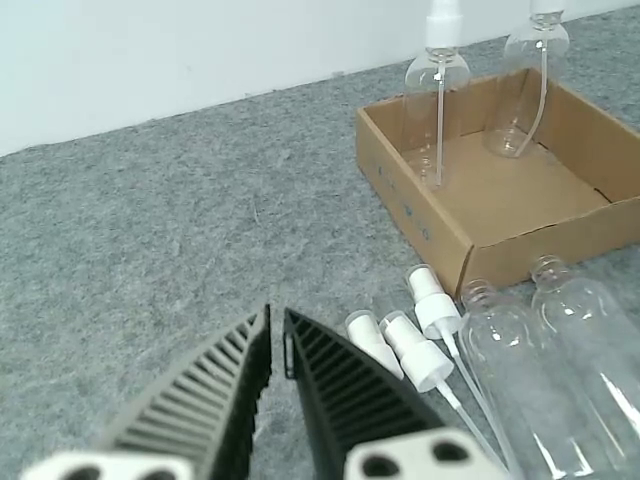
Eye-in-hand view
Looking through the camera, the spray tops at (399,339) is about 0.27m away.
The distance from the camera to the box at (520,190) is 0.38m.
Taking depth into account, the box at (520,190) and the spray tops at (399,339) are 0.20m apart.
